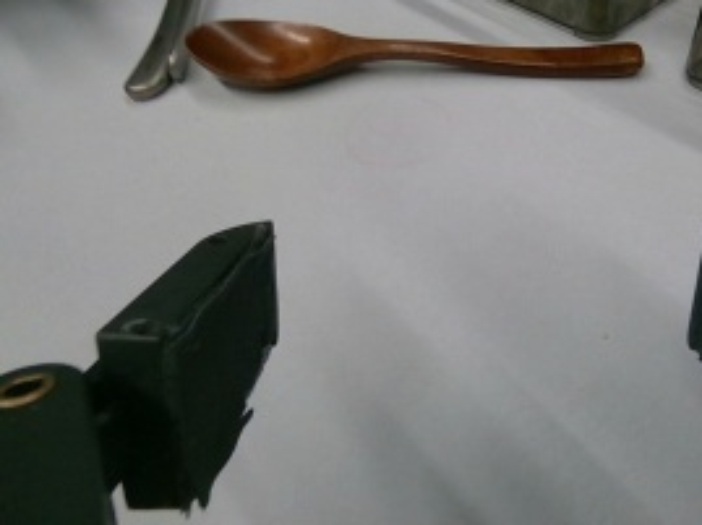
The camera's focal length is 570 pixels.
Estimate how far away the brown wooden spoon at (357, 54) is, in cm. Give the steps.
True size: about 17.5 cm
Opposite edges: (194, 54), (643, 54)
Size in pixels = 643 - 194 = 449 px
Depth = focal length * true size / size in pixels = 570 * 17.5 / 449 = 22.2 cm
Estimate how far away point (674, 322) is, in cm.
14.5
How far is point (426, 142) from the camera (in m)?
0.201
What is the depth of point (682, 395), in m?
0.133
